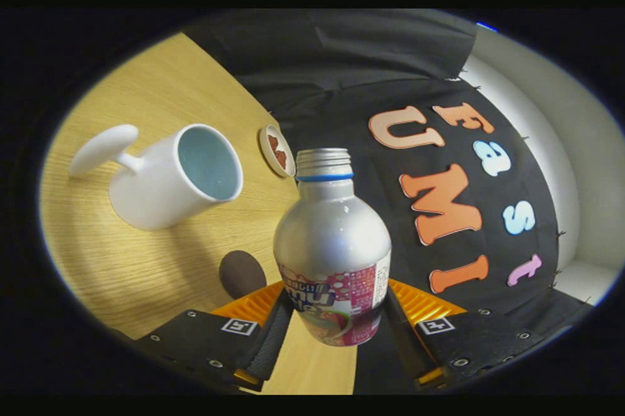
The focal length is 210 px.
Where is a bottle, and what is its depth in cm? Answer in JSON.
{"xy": [331, 235], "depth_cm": 9.4}
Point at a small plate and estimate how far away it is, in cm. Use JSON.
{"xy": [266, 131], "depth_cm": 47.3}
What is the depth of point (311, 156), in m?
0.098
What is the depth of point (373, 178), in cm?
82.9
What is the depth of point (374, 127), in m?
0.829
